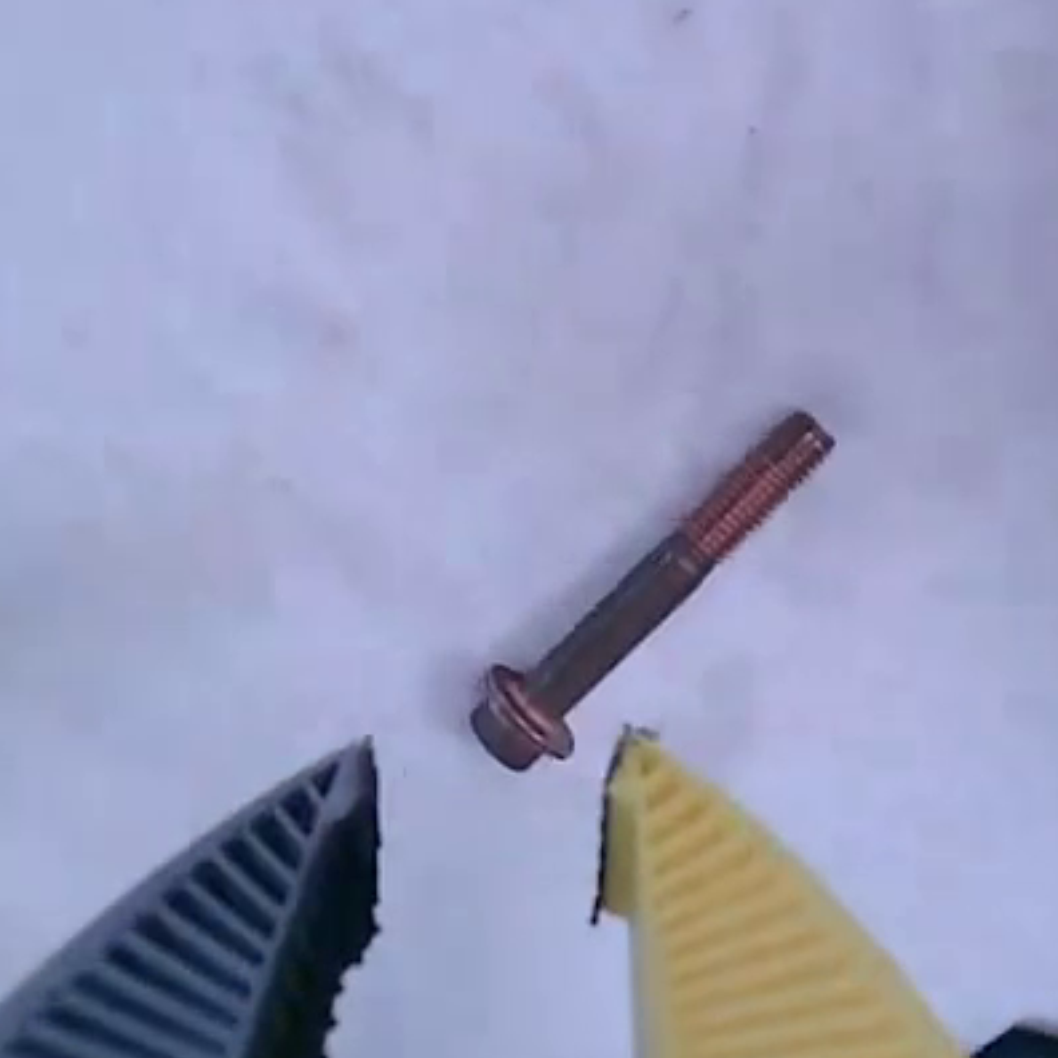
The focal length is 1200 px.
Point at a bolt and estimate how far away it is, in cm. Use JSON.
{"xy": [647, 591], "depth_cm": 20.2}
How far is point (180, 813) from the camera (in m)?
0.23
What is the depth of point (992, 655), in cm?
21.1
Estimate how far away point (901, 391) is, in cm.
19.0
